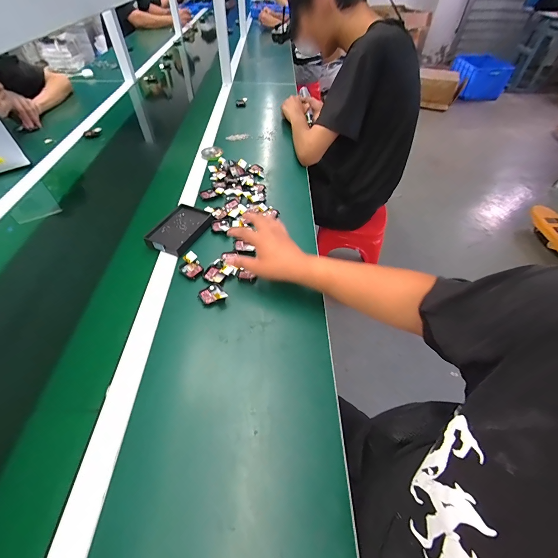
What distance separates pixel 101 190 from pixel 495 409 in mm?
1509

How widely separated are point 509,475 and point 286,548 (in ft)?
0.83

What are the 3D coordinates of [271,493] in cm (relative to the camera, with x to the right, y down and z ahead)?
(-1.0, 26.6, 34.9)

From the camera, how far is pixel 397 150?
2.927 ft

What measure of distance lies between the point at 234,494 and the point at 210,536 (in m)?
0.04

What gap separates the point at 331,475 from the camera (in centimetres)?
36.4

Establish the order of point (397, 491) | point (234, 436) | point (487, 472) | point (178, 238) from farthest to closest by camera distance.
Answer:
point (178, 238)
point (234, 436)
point (397, 491)
point (487, 472)

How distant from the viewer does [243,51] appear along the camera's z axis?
1873mm

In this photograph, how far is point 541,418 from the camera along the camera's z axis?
198 mm

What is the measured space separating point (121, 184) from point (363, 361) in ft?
4.51

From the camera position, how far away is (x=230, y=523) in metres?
0.33

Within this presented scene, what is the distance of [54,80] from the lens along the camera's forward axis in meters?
1.12

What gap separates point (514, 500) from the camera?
0.20 metres

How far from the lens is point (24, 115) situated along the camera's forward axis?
0.94 meters

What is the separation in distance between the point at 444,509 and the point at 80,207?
147.8 centimetres

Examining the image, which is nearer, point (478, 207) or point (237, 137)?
point (237, 137)

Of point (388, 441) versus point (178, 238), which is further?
point (178, 238)

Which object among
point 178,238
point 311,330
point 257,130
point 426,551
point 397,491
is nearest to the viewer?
point 426,551

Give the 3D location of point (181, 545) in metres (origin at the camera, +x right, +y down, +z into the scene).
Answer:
(-0.109, 0.299, 0.316)

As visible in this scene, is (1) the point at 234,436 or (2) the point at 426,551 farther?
(1) the point at 234,436

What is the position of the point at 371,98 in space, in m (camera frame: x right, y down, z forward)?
(0.257, -0.498, 0.778)

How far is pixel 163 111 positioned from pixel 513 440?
103.63 inches

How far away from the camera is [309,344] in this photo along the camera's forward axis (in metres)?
0.48
